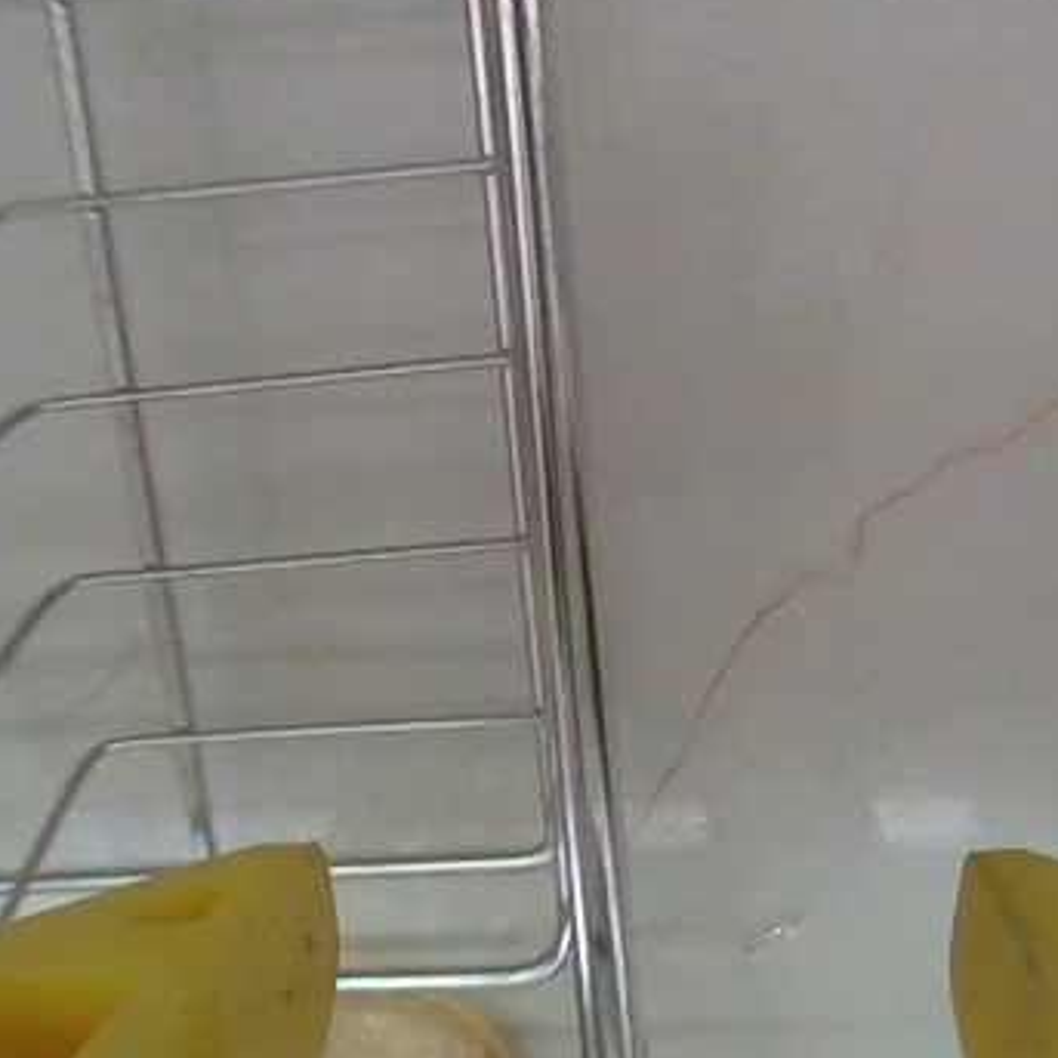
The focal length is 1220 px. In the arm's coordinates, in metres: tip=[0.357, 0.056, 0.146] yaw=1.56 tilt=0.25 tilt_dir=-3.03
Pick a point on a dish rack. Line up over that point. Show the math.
Dish rack: pixel (128, 186)
Going straight down, the gripper lands at: (663, 504)
Offset right in the picture ≈ -0.094 m
Offset up in the picture ≈ 0.057 m
Picture right, in the arm's axes = (cos(yaw), sin(yaw)) = (cos(1.56), sin(1.56)) = (0.011, 1.000)
Picture up, in the arm's axes = (-sin(yaw), cos(yaw)) = (-1.000, 0.011)
Move = offset right × picture right + offset up × picture up = -0.094 × (0.011, 1.000) + 0.057 × (-1.000, 0.011) = (-0.058, -0.093) m
Target = tip + move = (0.357, 0.056) + (-0.058, -0.093) = (0.299, -0.037) m
Length of the move = √((-0.058)² + (-0.093)²) = 0.110 m
Already lined up (within 0.02 m)? 0.110 ≥ 0.02, so no
